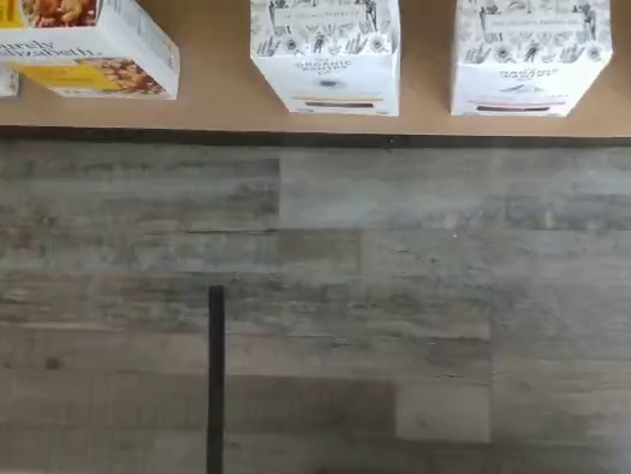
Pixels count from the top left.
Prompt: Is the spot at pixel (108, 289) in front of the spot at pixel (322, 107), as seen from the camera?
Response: No

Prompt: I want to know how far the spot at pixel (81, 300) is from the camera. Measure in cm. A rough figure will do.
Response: Approx. 88cm

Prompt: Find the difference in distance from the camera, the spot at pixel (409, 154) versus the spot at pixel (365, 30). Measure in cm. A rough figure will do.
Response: Approx. 25cm

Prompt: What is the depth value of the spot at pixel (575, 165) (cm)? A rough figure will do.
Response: Approx. 81cm

